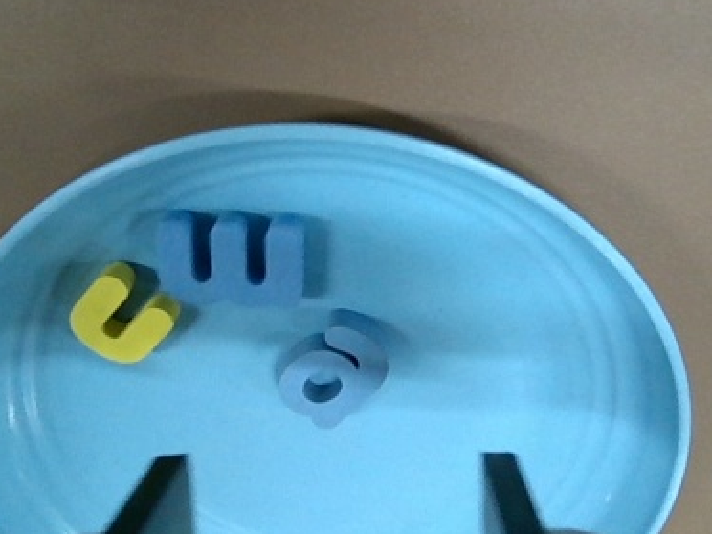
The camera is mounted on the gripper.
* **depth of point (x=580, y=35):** 166 mm
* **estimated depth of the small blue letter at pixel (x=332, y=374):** 213 mm
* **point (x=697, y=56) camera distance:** 167 mm
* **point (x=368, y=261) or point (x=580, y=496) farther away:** point (x=580, y=496)
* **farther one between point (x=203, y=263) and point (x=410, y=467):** point (x=410, y=467)
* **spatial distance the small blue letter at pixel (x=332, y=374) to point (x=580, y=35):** 113 mm
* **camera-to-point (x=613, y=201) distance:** 187 mm
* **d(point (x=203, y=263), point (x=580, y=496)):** 132 mm
